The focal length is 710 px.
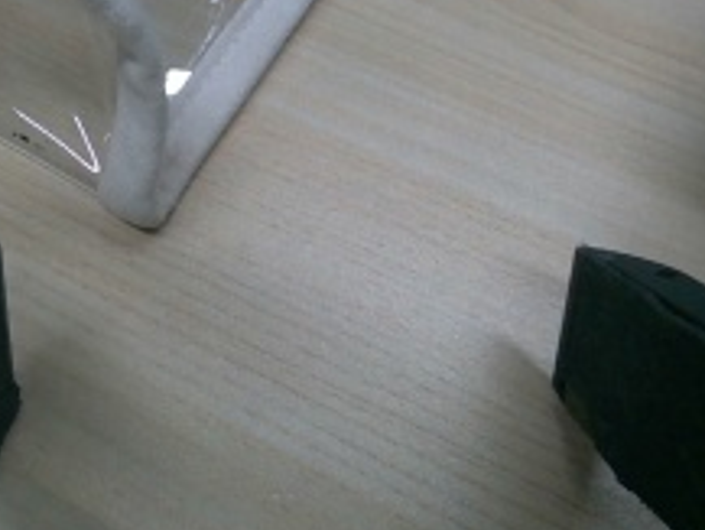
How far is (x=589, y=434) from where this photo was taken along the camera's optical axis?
0.100 meters

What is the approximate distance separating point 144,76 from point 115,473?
2.44 inches

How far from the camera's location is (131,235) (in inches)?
4.43

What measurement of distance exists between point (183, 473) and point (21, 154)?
62mm

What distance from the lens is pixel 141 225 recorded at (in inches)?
4.42

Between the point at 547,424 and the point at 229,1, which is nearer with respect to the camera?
the point at 547,424

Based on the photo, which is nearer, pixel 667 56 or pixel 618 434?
pixel 618 434

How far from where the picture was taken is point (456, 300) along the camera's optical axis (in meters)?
0.117

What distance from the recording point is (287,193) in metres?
0.121

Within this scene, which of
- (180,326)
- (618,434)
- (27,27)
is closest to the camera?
(618,434)

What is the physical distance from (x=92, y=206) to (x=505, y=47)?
0.085 metres

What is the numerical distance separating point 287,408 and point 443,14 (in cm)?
8.6

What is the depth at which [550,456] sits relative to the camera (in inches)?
4.25

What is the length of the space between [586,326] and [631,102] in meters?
0.068

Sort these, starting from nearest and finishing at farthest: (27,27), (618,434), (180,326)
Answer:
(618,434), (180,326), (27,27)

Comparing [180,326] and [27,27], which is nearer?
[180,326]

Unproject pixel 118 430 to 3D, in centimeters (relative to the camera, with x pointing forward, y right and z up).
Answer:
(9.8, -3.4, -2.4)

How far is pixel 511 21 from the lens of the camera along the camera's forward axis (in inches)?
5.75

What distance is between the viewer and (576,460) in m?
0.108

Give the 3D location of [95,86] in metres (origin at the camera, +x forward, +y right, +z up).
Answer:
(0.124, -0.048, 0.033)

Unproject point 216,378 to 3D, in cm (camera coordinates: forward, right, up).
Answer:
(10.4, -2.0, -1.7)

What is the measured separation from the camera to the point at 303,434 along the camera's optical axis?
103 millimetres
